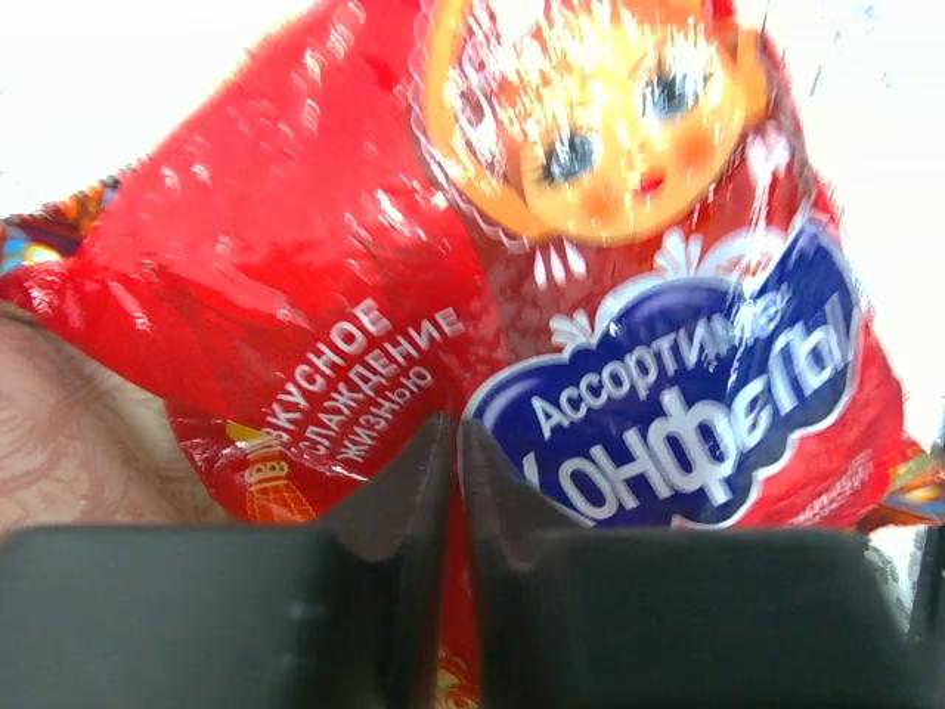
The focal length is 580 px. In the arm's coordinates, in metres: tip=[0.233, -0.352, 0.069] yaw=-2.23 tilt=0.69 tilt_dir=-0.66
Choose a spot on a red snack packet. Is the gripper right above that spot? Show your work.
Red snack packet: pixel (542, 220)
Where the gripper would land: (455, 429)
Error right in the picture ≈ 0.018 m
Error up in the picture ≈ 0.050 m
Picture right, in the arm's axes = (cos(yaw), sin(yaw)) = (cos(-2.23), sin(-2.23)) = (-0.612, -0.790)
Picture up, in the arm's axes = (-sin(yaw), cos(yaw)) = (0.790, -0.612)
Move = error right × picture right + error up × picture up = 0.018 × (-0.612, -0.790) + 0.050 × (0.790, -0.612) = (0.028, -0.045) m
Target = tip + move = (0.233, -0.352) + (0.028, -0.045) = (0.261, -0.397) m
Distance to move = √(0.028² + (-0.045)²) = 0.053 m
Lined up (within 0.02 m)? 0.053 ≥ 0.02, so no
